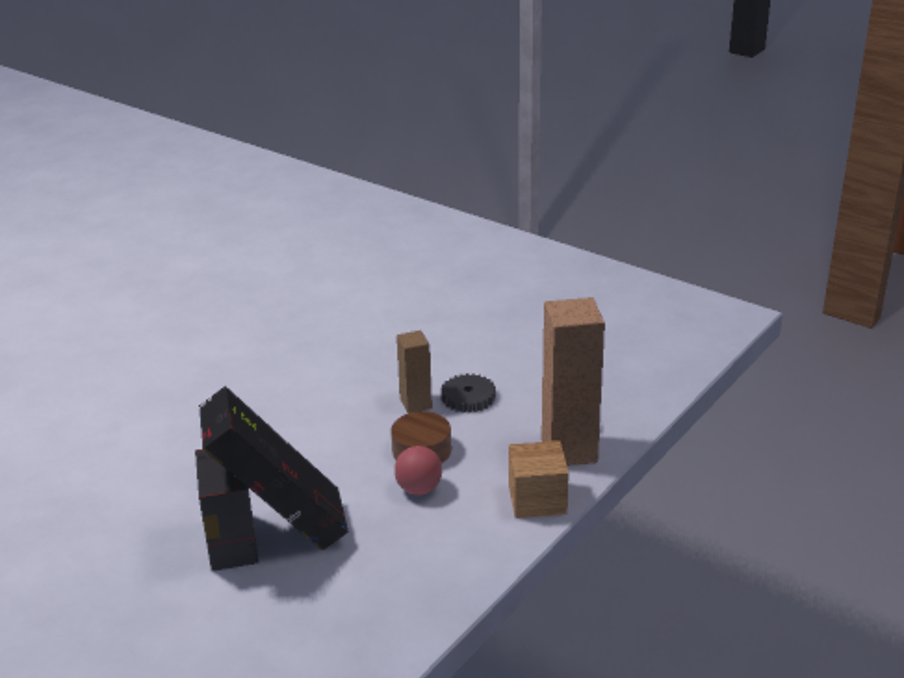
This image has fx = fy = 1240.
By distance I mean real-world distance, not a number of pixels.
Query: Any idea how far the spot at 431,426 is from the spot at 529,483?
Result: approximately 12 centimeters
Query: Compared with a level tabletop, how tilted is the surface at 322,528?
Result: approximately 90 degrees
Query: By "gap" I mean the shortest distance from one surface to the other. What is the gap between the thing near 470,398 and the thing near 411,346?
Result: approximately 1 centimeter
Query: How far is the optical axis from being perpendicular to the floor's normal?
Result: approximately 32 degrees
